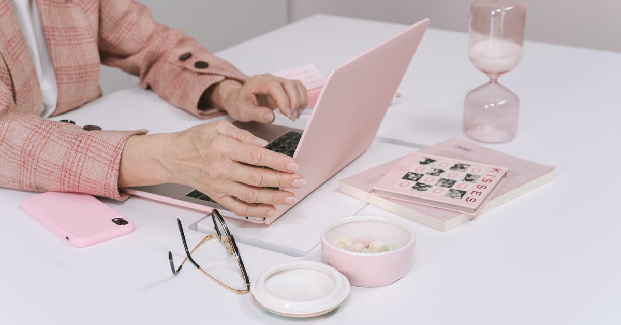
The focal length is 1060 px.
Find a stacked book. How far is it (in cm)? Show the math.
Position in the image: (447, 183)
Edge pixels: (341, 191), (553, 173)
Size in pixels = √((553 − 341)² + (191 − 173)²) = 213 px
Physical size ≈ 23.9 cm
Distance = focal length × physical size ÷ size in pixels = 1060 × 23.9 ÷ 213 = 118.9 cm
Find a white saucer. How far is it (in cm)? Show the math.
Position in the image: (300, 288)
Edge pixels: (250, 290), (350, 288)
Size in pixels = √((350 − 250)² + (290 − 288)²) = 100 px
Physical size ≈ 9.3 cm
Distance = focal length × physical size ÷ size in pixels = 1060 × 9.3 ÷ 100 = 98.6 cm
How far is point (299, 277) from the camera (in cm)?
100.8
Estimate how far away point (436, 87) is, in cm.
154.8
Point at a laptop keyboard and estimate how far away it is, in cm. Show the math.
Position in the image: (274, 145)
Edge pixels: (188, 197), (301, 135)
Size in pixels = √((301 − 188)² + (197 − 135)²) = 129 px
Physical size ≈ 16.0 cm
Distance = focal length × physical size ÷ size in pixels = 1060 × 16.0 ÷ 129 = 131.5 cm
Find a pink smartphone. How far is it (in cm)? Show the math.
Position in the image: (77, 218)
Edge pixels: (21, 201), (131, 231)
Size in pixels = √((131 − 21)² + (231 − 201)²) = 114 px
Physical size ≈ 12.3 cm
Distance = focal length × physical size ÷ size in pixels = 1060 × 12.3 ÷ 114 = 114.4 cm
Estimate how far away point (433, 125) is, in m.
1.40
